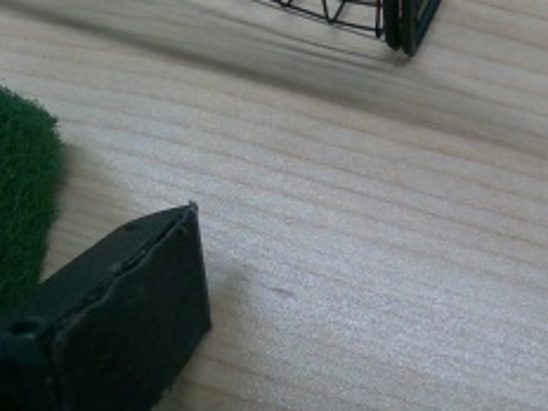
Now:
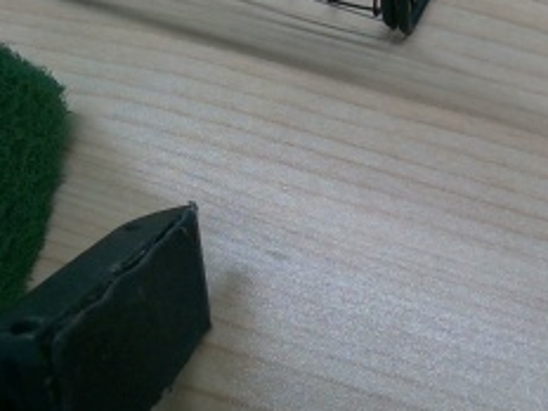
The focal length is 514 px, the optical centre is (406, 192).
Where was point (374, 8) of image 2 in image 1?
[376, 28]
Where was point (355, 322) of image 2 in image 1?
[365, 362]
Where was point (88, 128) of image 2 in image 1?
[83, 160]
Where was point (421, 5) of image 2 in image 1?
[424, 25]
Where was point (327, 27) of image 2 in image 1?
[327, 48]
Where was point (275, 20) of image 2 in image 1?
[274, 42]
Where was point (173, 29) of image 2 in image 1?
[169, 53]
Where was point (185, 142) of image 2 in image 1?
[184, 174]
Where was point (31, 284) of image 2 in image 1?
hidden
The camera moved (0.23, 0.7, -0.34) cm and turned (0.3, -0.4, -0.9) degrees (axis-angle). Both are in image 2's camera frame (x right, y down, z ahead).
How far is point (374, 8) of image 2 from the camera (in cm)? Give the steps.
Match in image 1: (376, 28)
Lens distortion: small
Corrected for the turn = (376, 28) rotated by (-0.3, 0.4, 0.9) degrees = (382, 31)
Parallax in y = 31 - 8 = 23 px
Pixels from centre = 31 - 192 = -161 px
Depth = (focal length * move down - pixels from centre * move ahead) / parallax = (514 * 0.7 - (-161) * (-0.34)) / 23 = (359.8 - 54.74) / 23 = 305.06 / 23 = 13.3 cm
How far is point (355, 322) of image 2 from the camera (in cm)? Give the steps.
Match in image 1: (365, 362)
Lens distortion: small
Corrected for the turn = (365, 362) rotated by (-0.3, 0.4, 0.9) degrees = (366, 364)
Parallax in y = 364 - 322 = 42 px
Pixels from centre = 364 - 192 = 172 px
Depth = (focal length * move down - pixels from centre * move ahead) / parallax = (514 * 0.7 - 172 * (-0.34)) / 42 = (359.8 - (-58.48)) / 42 = 418.28 / 42 = 10.0 cm
